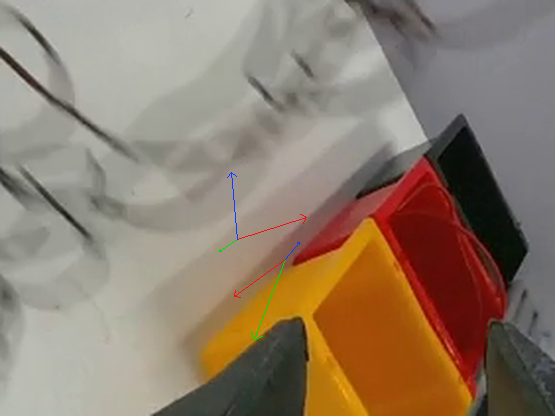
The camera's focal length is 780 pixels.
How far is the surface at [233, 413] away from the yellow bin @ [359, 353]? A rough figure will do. Approximately 42cm
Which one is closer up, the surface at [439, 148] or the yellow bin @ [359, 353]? The yellow bin @ [359, 353]
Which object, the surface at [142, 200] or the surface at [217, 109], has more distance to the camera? The surface at [217, 109]
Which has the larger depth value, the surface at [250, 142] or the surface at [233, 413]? The surface at [250, 142]
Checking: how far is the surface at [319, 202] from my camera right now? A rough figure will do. Approximately 58cm
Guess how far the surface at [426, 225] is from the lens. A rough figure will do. Approximately 58cm
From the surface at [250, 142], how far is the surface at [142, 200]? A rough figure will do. Approximately 12cm
